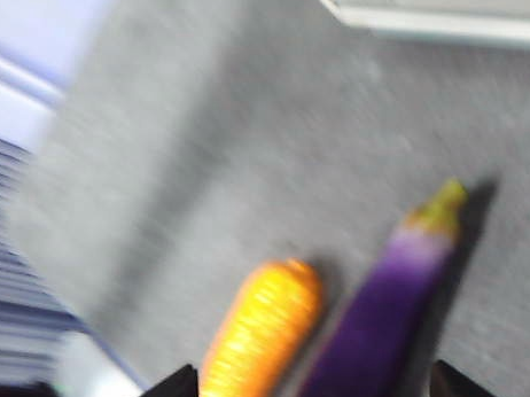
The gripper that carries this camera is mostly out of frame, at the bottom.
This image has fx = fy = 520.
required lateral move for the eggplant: Right
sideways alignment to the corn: 1.5 inches left
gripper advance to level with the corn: 6.7 inches
